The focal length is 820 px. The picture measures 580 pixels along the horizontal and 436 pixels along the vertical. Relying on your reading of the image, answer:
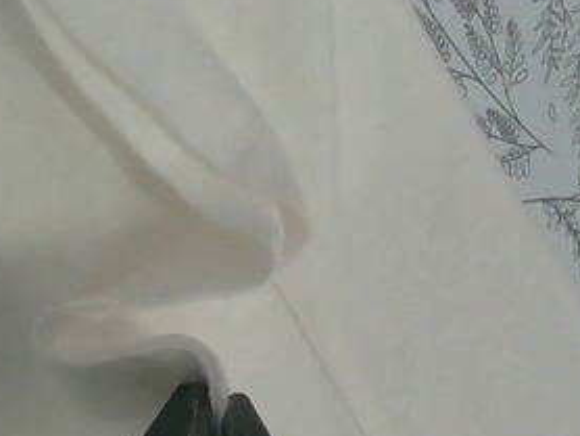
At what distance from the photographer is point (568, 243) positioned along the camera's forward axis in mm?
256

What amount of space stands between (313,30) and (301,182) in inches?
1.28

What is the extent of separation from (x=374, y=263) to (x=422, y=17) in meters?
0.061

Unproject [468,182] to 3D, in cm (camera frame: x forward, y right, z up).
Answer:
(22.6, 4.7, 0.9)

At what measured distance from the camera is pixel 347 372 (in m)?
0.212

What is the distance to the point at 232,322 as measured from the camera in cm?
18.6

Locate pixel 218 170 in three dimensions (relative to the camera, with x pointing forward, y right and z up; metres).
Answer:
(0.169, -0.015, 0.010)

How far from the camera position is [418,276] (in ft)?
0.726

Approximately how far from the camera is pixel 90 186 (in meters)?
0.160

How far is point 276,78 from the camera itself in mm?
178

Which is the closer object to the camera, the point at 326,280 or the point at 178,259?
the point at 178,259

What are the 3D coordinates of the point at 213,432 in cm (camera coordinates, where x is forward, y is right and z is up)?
(11.6, -1.1, -3.1)

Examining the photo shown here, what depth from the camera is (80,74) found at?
15.4cm

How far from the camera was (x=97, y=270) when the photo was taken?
0.534ft

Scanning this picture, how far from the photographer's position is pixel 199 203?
168mm

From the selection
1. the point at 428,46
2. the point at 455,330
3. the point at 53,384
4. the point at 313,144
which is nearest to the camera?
the point at 53,384

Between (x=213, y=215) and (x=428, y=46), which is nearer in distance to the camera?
(x=213, y=215)

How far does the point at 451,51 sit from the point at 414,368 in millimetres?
84

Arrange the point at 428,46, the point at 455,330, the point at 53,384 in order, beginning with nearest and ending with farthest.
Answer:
the point at 53,384 < the point at 428,46 < the point at 455,330

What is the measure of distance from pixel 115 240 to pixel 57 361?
2.7 cm

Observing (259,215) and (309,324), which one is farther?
(309,324)

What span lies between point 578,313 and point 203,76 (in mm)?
158

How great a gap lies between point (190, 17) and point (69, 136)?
0.034m
